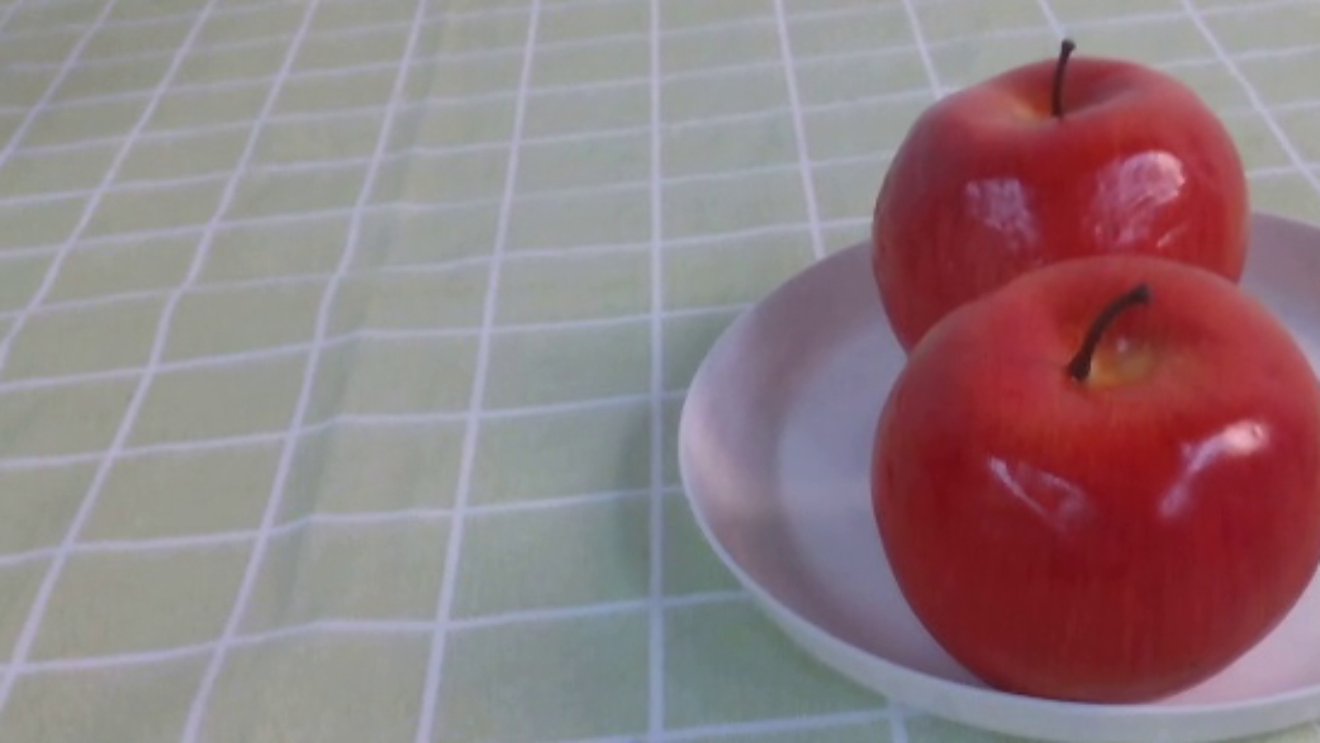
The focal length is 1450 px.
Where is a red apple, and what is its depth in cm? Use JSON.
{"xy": [1104, 461], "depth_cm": 23.2}
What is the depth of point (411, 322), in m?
0.414
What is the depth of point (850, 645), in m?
0.271
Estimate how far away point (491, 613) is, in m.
0.319
